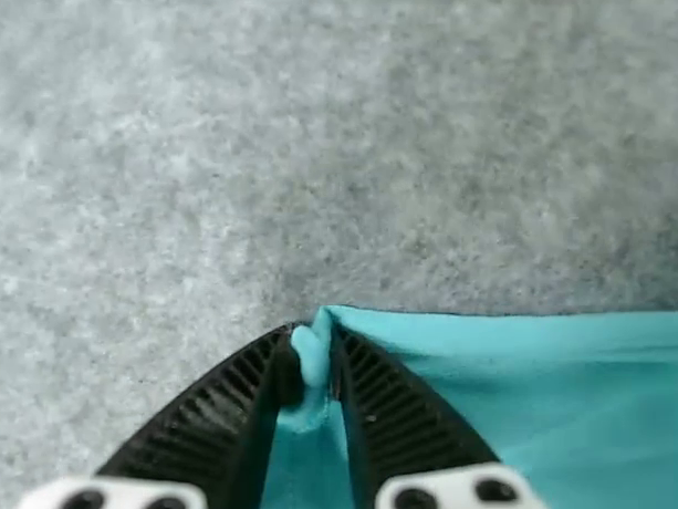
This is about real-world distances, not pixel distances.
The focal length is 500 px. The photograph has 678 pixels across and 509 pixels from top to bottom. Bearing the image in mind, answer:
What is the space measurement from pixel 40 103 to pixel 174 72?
3.5 centimetres

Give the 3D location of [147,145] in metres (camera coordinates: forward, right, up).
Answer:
(0.120, -0.046, 0.026)

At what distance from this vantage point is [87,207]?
124mm

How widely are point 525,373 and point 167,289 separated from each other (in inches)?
3.51

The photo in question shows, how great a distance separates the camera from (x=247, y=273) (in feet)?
0.41

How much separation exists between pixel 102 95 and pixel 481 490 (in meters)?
0.12

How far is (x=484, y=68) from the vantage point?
11.0 cm

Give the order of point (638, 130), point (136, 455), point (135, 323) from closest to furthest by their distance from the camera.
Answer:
1. point (136, 455)
2. point (638, 130)
3. point (135, 323)

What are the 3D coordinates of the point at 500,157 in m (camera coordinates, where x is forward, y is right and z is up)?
(0.114, 0.036, 0.022)

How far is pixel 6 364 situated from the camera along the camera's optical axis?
0.14 meters

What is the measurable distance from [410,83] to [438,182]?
23 mm

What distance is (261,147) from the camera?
11.8 cm

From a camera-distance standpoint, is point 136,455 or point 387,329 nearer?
point 136,455

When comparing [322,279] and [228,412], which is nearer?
[228,412]

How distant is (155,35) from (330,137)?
1.84 inches

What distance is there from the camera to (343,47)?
0.11m

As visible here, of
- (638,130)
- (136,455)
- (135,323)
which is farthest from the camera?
(135,323)

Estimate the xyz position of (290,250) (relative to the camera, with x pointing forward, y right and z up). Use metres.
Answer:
(0.123, -0.012, 0.001)

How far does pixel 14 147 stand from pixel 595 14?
5.41 inches

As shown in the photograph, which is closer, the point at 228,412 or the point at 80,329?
the point at 228,412

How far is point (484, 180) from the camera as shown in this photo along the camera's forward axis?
11.5 cm

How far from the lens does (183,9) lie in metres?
0.11

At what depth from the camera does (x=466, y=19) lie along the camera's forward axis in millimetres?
109
